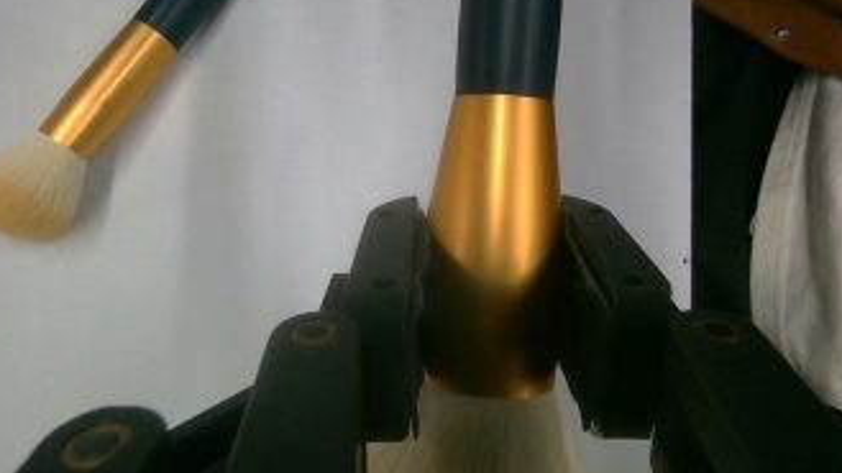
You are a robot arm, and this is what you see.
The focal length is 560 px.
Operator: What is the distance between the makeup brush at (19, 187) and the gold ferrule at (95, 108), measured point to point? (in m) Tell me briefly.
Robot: The distance from the makeup brush at (19, 187) to the gold ferrule at (95, 108) is 0.031 m.
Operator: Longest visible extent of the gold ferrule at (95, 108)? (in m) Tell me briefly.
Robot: The true length of the gold ferrule at (95, 108), not its pixel size, is 0.045 m.
